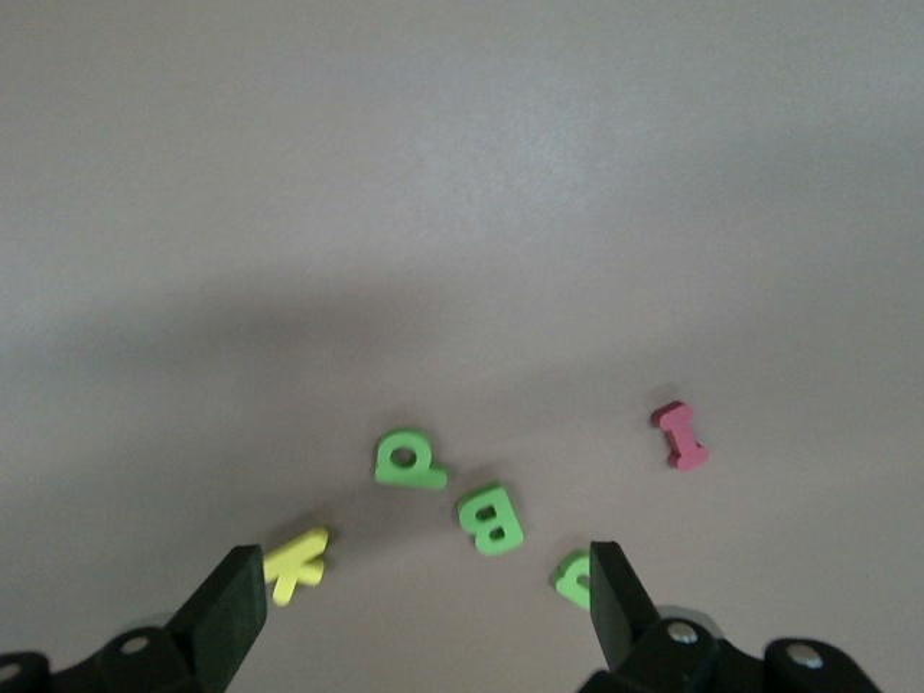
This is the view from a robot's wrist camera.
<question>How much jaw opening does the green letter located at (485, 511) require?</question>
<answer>That'd be about 23 mm.</answer>
